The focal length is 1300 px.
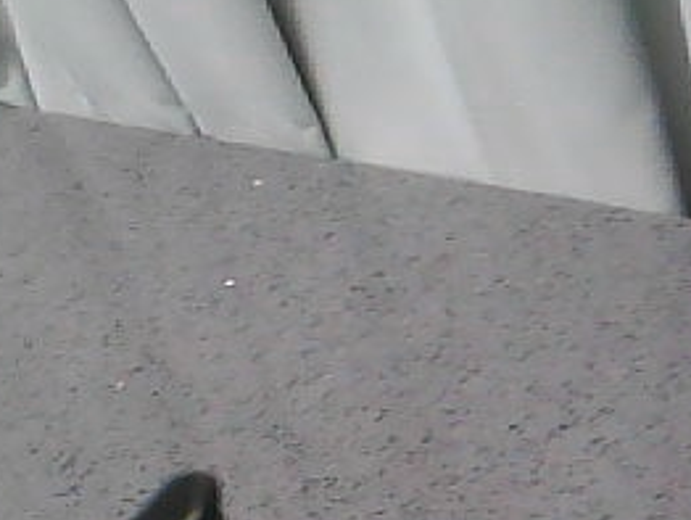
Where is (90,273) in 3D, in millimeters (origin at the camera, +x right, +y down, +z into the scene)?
(-123, 6, 646)

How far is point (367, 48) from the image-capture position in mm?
608

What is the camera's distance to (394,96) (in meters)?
0.62

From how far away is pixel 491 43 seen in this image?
549 mm

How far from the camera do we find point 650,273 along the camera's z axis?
0.53 metres

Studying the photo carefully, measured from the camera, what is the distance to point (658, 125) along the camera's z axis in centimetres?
54.0

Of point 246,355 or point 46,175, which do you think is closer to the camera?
point 246,355

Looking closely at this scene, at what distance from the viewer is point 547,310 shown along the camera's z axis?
528 millimetres

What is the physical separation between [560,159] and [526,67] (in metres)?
0.05

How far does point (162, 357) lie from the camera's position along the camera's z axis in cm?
57.8

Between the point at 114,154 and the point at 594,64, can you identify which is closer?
the point at 594,64

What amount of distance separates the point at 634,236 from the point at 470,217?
0.08 meters

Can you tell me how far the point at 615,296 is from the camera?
523 mm

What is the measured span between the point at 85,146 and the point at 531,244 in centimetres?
30.0

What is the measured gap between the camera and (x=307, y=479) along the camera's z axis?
494 millimetres

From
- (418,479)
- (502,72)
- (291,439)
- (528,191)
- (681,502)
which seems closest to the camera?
(681,502)

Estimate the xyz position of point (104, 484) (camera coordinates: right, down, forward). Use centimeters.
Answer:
(-9.3, 8.7, 52.3)

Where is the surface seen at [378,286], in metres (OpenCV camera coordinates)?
(0.015, 0.012, 0.573)

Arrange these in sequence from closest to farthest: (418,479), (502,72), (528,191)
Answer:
(418,479), (502,72), (528,191)

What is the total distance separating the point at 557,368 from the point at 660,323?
45 mm

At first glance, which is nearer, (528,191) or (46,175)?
(528,191)

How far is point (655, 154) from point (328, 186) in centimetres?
17.4

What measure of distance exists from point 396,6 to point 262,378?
6.87 inches
